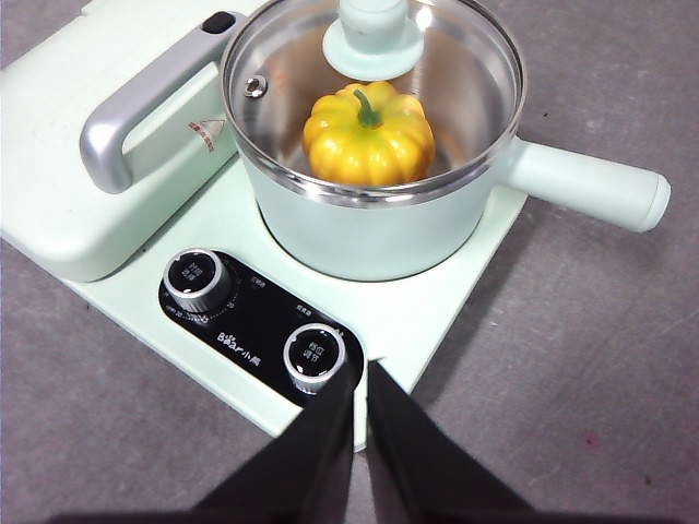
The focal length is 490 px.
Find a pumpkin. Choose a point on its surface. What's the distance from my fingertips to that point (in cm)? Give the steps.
Where the fingertips would meet: at (362, 378), depth: about 12.3 cm
Pumpkin: at (368, 135), depth: about 28.6 cm
Forward = object depth - fingertip depth = 28.6 - 12.3 = 16.3 cm
Right of the fingertips: about 0.5 cm
Down from the fingertips: about -10.2 cm
Straight-line distance = sqrt(forward^2 + right^2 + down^2) = sqrt(16.3^2 + 0.5^2 + (-10.2)^2) = 19.2 cm
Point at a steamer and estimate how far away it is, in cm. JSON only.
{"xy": [371, 234], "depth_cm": 24.9}
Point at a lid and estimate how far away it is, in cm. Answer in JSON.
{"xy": [374, 33], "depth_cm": 22.0}
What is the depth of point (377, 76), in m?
0.228
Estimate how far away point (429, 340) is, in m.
0.281
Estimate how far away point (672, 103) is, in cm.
44.1
